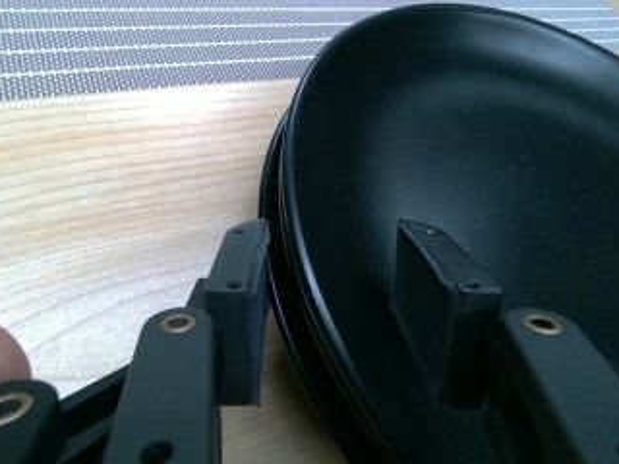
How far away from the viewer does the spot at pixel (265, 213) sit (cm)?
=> around 10.5 centimeters
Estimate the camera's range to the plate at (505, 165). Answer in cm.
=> around 17.9 centimeters
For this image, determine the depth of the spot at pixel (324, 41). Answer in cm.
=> around 21.9 centimeters
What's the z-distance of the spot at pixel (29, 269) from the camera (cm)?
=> around 12.1 centimeters
